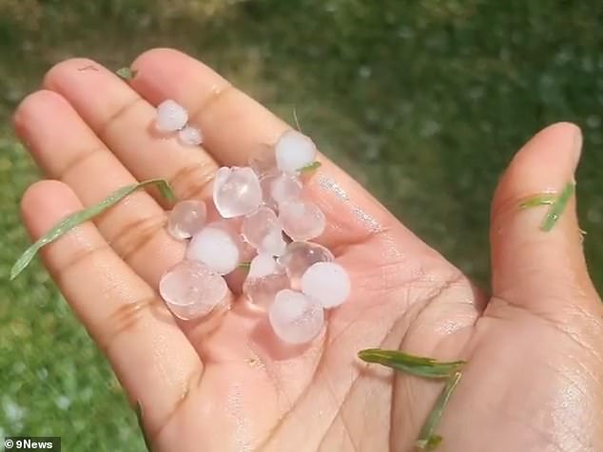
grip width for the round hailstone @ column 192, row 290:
18mm
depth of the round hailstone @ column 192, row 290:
364mm
